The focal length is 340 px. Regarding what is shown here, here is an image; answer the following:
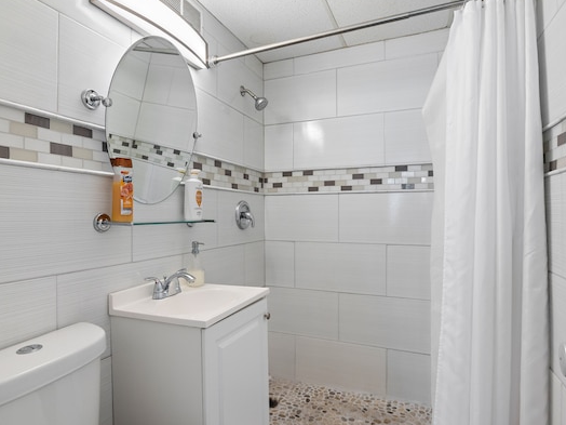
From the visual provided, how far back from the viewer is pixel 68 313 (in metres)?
1.08

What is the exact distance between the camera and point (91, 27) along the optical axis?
1173 mm

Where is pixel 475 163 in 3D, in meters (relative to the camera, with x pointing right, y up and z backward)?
(0.69, 0.17, -1.26)

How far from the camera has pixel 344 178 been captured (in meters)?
2.23

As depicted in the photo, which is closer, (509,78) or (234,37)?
(509,78)

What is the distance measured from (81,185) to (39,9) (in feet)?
1.73

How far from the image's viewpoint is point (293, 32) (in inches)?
81.7

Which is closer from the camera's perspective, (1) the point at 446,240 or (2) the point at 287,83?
(1) the point at 446,240

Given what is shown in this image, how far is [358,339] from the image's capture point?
218 centimetres

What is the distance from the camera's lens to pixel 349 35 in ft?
6.87

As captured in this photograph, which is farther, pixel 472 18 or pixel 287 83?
pixel 287 83

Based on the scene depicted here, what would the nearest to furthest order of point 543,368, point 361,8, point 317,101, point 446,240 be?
1. point 543,368
2. point 446,240
3. point 361,8
4. point 317,101

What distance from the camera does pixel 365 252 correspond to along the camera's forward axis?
2172 millimetres

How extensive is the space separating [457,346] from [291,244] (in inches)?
50.4

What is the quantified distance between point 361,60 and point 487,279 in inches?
62.3

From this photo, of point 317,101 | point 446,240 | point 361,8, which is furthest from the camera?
point 317,101

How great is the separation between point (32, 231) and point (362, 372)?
195 cm

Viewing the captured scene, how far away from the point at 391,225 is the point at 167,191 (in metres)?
1.33

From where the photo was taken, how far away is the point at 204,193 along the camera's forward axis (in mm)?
1802

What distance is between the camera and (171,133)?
1.54m

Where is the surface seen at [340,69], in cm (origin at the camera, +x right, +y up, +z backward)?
(37, 92, -225)

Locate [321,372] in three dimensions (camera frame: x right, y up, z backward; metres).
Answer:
(0.25, -1.05, -2.26)

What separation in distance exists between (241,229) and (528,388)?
1522 millimetres
